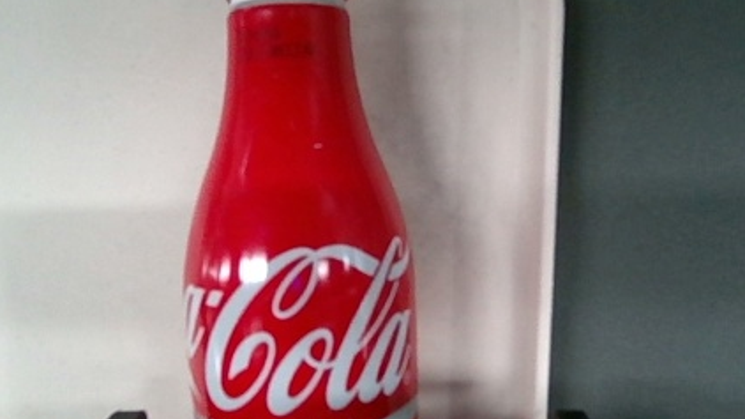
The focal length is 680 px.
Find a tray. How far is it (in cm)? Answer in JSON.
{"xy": [18, 60], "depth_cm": 19.1}
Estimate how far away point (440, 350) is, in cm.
18.2
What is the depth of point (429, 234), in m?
0.181
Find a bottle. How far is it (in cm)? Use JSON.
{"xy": [301, 329], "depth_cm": 13.2}
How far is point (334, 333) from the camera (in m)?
0.133
